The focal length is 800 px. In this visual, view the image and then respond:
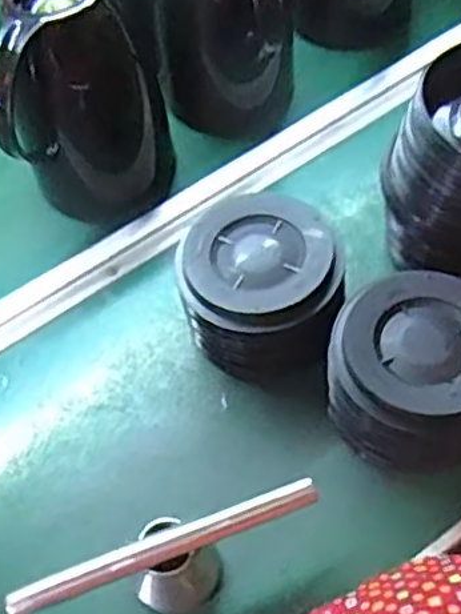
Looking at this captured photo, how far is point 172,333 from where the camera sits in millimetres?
646

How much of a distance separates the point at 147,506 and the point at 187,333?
0.143m

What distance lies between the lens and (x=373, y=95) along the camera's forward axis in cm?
77.5

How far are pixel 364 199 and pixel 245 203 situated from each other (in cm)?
14.5

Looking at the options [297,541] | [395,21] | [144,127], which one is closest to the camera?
[297,541]

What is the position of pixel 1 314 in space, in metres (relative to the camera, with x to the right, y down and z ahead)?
(-0.191, 0.007, 0.664)

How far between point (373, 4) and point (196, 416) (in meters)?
0.466

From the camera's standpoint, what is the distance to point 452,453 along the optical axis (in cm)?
57.3

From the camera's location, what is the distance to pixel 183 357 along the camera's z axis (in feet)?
2.087

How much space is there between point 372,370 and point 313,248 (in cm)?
10.5

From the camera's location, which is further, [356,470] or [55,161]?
[55,161]

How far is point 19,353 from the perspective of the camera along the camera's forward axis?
2.135 feet

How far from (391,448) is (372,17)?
1.515 ft

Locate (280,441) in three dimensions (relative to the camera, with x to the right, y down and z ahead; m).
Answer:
(0.037, 0.101, 0.599)

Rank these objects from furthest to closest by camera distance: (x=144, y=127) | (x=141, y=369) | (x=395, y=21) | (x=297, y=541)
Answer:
(x=395, y=21) > (x=144, y=127) > (x=141, y=369) > (x=297, y=541)

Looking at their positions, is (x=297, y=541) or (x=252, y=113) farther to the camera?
(x=252, y=113)

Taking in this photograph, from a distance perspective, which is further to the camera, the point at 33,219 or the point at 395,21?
the point at 395,21

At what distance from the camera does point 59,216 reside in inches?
28.40

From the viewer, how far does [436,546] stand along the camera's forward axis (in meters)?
0.544

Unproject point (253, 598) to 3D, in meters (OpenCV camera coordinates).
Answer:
(0.016, 0.196, 0.532)

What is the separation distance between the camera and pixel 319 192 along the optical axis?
28.28 inches

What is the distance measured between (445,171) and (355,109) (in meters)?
0.225

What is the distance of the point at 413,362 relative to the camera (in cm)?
53.1
